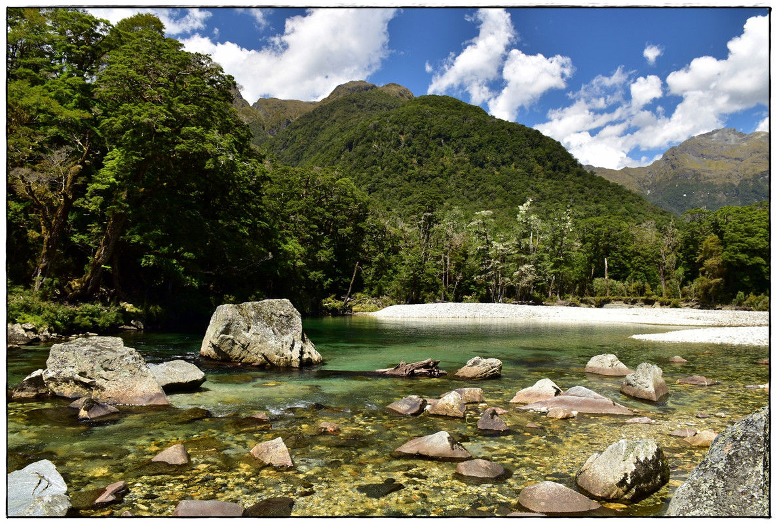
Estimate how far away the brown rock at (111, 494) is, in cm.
427.7
